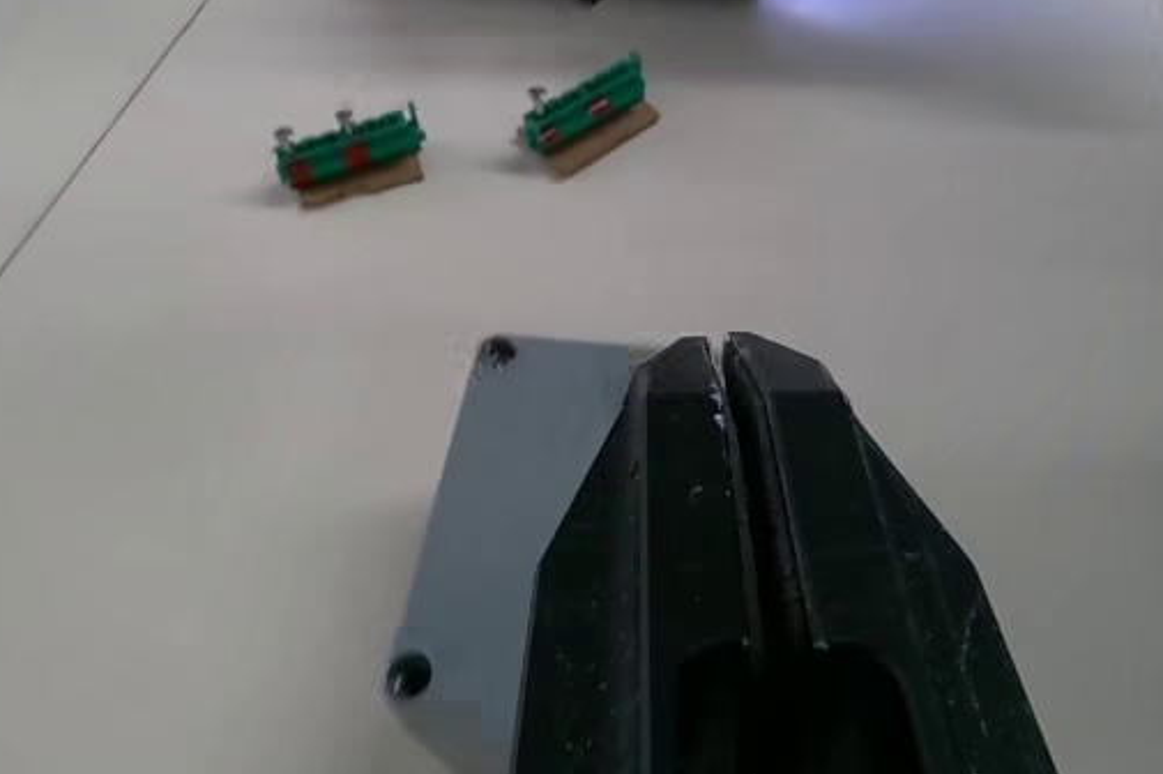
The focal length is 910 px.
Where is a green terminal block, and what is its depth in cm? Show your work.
Location: (611, 93)
Edge pixels: (526, 138), (642, 76)
Apparent span = sqrt((642 - 526)^2 + (138 - 76)^2) = 132 px
Actual span: about 4.7 cm
Depth = focal length * actual span / apparent span = 910 * 4.7 / 132 = 32.4 cm
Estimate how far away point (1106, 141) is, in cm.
31.0
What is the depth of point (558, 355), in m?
0.198
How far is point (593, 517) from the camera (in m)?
0.068
